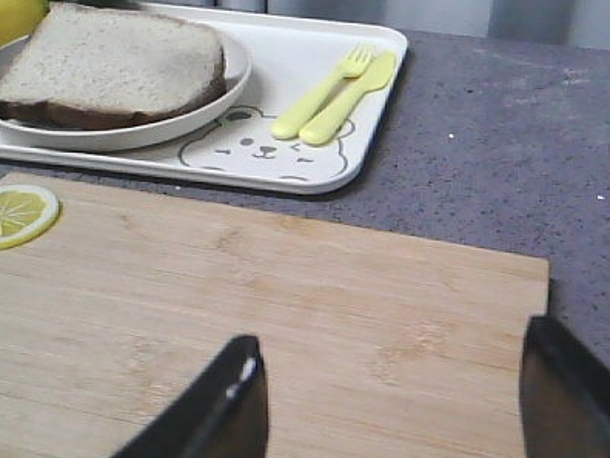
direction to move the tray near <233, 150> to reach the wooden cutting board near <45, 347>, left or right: left
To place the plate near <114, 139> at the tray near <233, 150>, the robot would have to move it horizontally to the right in the image.
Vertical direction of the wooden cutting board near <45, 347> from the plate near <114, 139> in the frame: down
